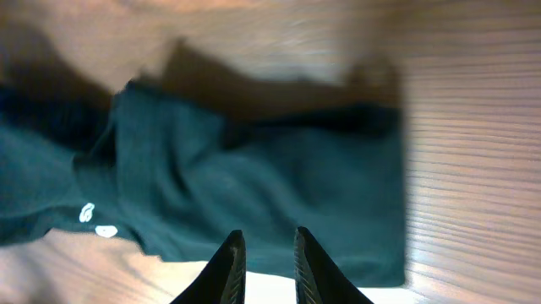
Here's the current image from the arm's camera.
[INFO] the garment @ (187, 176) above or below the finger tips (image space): above
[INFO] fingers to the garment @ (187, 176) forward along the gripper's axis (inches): 3
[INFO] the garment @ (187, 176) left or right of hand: left
